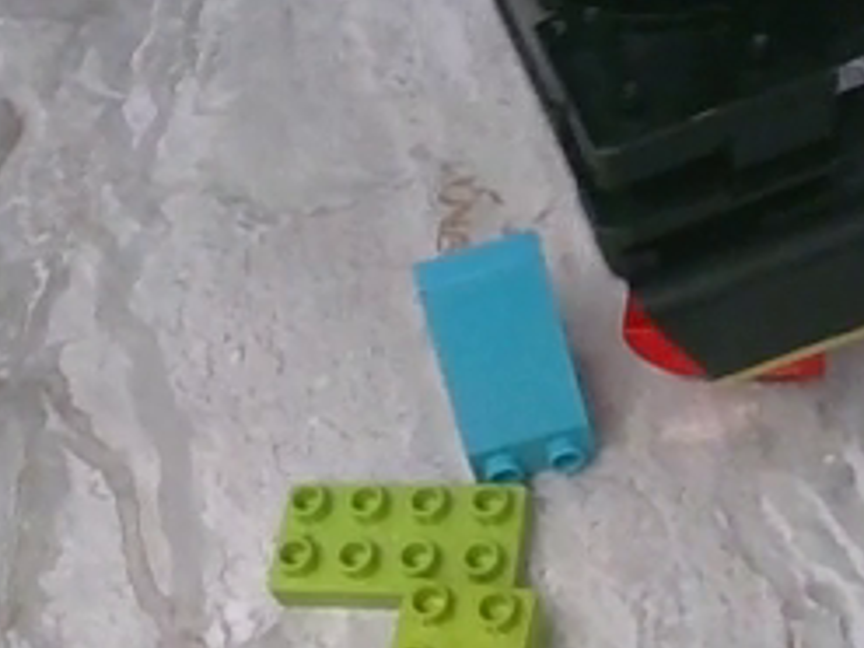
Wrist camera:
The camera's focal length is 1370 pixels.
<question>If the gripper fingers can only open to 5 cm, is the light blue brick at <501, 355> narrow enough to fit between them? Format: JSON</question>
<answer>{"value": true}</answer>
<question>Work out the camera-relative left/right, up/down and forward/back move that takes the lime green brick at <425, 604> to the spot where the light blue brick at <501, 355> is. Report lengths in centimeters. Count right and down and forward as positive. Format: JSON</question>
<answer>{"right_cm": 2.0, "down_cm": -6.0, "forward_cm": 1.5}</answer>
